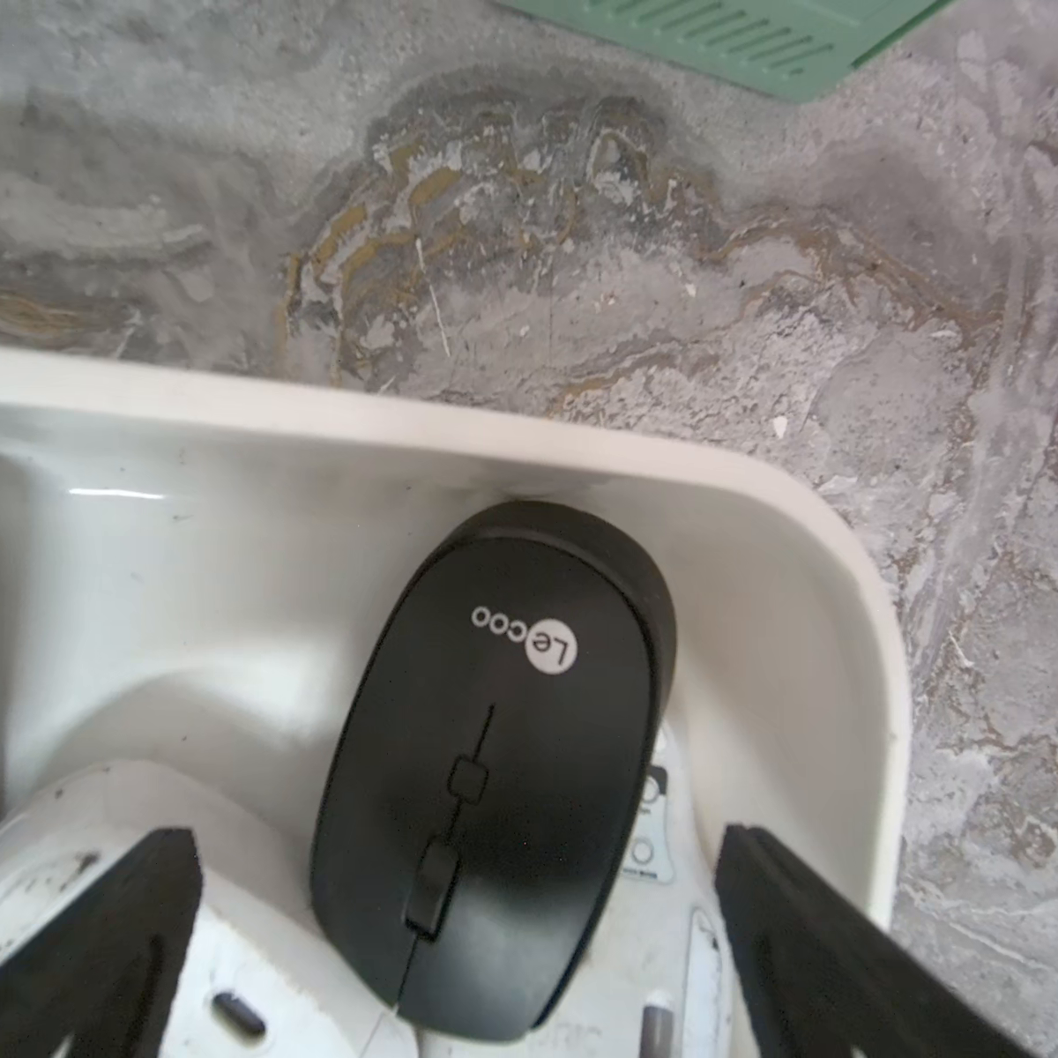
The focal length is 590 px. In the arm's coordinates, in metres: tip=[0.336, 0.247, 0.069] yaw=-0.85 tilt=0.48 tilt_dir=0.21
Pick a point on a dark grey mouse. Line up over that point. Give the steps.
Dark grey mouse: at (506, 714)
Where the gripper would land: (446, 807)
Gap right in the picture ≈ 0.011 m
Gap up in the picture ≈ 0.016 m
Picture right, in the arm's axes = (cos(yaw), sin(yaw)) = (cos(-0.85), sin(-0.85)) = (0.660, -0.751)
Picture up, in the arm's axes = (-sin(yaw), cos(yaw)) = (0.751, 0.660)
Move = gap right * picture right + gap up * picture up = 0.011 * (0.660, -0.751) + 0.016 * (0.751, 0.660) = (0.019, 0.002) m
New position = tip + move = (0.336, 0.247) + (0.019, 0.002) = (0.355, 0.249) m
Distance to move = sqrt(0.019^2 + 0.002^2) = 0.019 m
Lined up already (within 0.02 m)? 0.019 < 0.02, so yes
